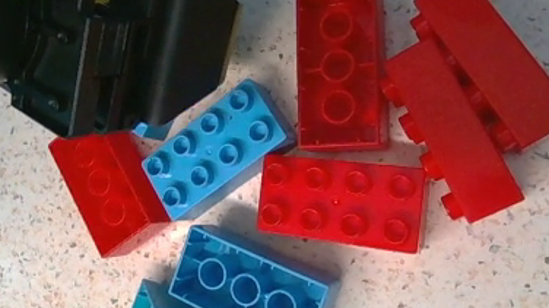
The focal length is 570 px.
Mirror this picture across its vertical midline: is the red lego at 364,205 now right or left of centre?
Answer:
Left.
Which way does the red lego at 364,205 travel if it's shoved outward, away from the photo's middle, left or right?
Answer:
Right.
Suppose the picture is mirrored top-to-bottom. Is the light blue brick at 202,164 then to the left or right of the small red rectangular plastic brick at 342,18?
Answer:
Left.
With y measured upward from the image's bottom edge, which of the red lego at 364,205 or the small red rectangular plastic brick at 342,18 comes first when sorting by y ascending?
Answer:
The red lego.
